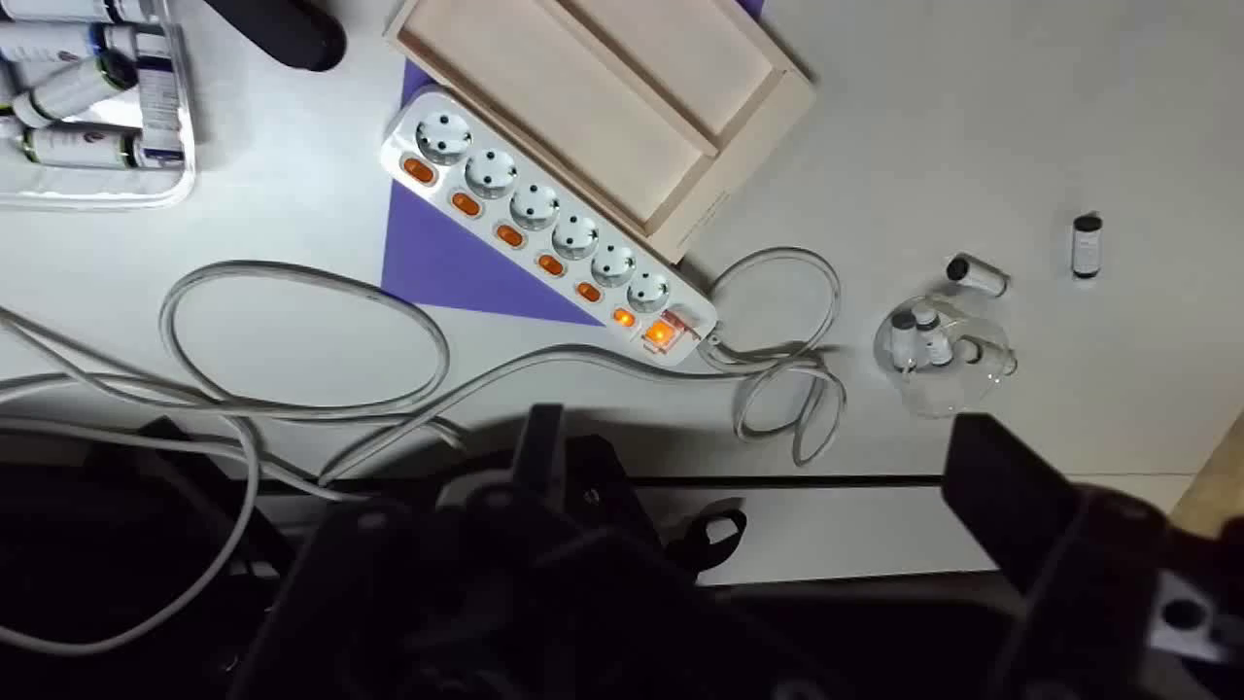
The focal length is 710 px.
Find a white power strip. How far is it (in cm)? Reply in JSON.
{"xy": [447, 157], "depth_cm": 53.4}
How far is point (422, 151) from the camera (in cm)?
52.3
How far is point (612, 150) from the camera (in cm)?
58.6
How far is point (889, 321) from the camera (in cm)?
75.2
